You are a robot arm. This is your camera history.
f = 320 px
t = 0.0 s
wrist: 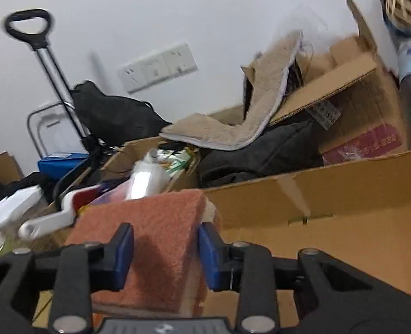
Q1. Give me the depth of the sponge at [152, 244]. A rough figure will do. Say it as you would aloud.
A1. Six inches

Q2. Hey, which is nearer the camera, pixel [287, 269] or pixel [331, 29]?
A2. Pixel [287, 269]

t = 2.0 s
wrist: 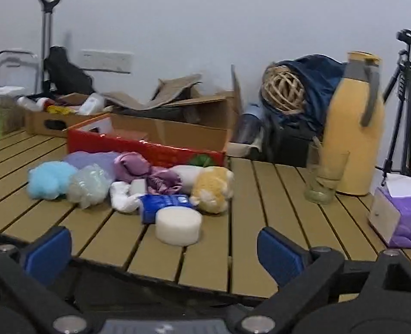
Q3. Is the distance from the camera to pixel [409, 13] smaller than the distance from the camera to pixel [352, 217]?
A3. No

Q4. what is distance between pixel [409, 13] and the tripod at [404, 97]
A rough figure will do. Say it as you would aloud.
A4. Twenty-one inches

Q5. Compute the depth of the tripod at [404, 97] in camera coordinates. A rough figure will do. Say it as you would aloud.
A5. Forty-one inches

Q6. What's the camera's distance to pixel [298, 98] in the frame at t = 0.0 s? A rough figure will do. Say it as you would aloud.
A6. Nineteen inches

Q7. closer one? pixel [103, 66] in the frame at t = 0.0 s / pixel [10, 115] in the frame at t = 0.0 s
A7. Pixel [103, 66] in the frame at t = 0.0 s

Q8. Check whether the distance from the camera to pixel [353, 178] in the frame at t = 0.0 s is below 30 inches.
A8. Yes

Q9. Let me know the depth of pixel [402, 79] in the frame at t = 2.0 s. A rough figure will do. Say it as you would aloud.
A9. Forty inches

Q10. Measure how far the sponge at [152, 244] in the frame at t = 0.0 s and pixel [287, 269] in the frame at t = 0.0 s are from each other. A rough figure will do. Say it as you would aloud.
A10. Three inches

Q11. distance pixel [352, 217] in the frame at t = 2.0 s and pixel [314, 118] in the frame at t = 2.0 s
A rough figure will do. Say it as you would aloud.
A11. Twenty-six inches

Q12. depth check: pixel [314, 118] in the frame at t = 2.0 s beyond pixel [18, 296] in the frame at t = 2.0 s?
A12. Yes

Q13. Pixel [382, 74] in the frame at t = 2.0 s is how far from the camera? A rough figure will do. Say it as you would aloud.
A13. Fifty inches

